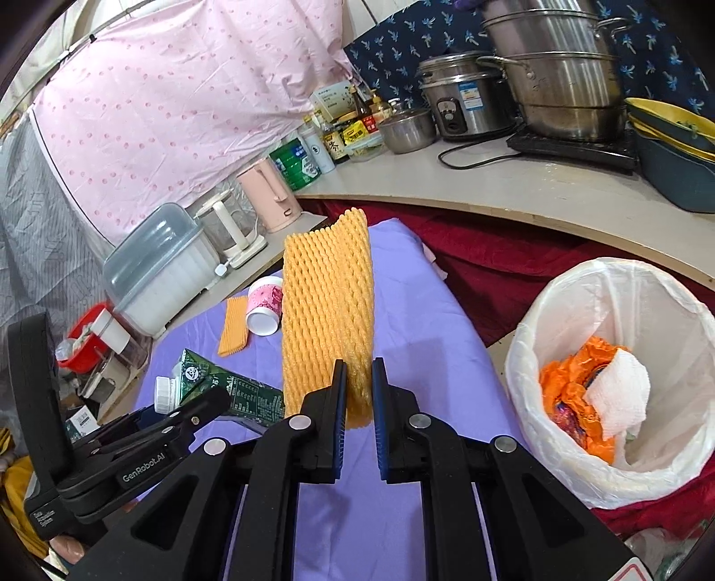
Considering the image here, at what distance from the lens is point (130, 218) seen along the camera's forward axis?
698 millimetres

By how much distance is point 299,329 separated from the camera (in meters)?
0.153

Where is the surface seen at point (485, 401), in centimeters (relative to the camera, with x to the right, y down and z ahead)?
(11.3, 9.1, 21.9)

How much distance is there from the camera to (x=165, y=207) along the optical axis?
2.271 ft

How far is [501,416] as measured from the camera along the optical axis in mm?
203

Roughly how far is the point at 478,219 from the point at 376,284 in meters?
0.290

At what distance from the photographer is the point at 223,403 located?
0.523 feet

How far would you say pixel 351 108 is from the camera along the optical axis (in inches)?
40.08

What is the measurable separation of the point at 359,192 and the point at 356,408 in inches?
24.00

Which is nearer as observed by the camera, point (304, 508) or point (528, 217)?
point (304, 508)

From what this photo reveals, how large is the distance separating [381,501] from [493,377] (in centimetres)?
15.3

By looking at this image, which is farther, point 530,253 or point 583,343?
point 530,253

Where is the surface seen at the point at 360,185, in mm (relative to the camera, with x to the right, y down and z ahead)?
(2, -302, 686)

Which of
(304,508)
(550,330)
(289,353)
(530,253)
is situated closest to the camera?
(289,353)

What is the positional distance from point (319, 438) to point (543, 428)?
0.167m

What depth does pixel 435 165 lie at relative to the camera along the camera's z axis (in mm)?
580

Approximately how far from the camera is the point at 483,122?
55.6 centimetres

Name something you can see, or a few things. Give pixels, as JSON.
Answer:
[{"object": "white-lined round trash bin", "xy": [626, 474]}]
